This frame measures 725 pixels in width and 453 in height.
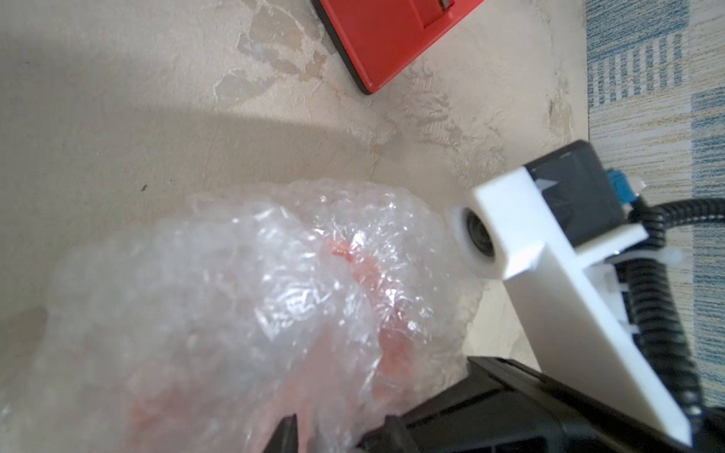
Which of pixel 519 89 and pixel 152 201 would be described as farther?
pixel 519 89

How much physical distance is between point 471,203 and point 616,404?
71mm

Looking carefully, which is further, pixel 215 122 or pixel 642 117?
pixel 642 117

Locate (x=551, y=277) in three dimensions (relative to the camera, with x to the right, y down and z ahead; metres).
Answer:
(0.059, 0.015, 0.099)

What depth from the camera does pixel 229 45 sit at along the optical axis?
13.5 centimetres

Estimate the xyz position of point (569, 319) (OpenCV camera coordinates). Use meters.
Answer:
(0.066, 0.028, 0.099)

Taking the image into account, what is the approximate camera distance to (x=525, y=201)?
98 millimetres

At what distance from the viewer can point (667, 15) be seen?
444 millimetres

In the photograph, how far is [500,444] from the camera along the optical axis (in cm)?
9.1

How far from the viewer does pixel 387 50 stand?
0.167m

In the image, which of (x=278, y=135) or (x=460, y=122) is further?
(x=460, y=122)

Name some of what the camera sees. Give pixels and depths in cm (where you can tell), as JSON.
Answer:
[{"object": "orange bowl", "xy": [361, 262]}, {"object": "crinkly clear bubble wrap", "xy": [253, 291]}, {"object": "red tape dispenser", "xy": [393, 24], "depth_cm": 15.9}]

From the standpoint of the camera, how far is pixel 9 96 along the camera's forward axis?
91 millimetres

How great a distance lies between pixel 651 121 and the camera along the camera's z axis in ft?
1.526

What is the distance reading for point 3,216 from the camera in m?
0.090

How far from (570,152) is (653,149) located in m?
0.517

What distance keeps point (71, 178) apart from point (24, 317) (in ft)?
0.152

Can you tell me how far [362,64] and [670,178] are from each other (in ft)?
1.711
